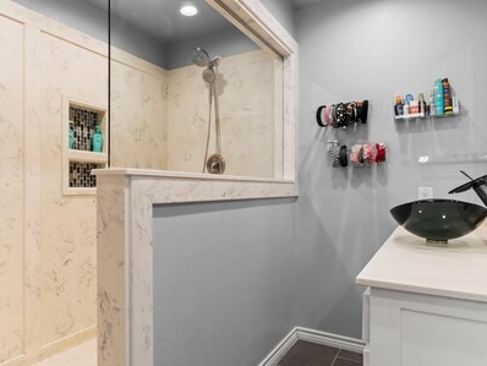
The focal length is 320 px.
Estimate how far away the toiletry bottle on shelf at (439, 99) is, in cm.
203.7
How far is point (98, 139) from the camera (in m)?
2.58
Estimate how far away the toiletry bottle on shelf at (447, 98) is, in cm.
202.0
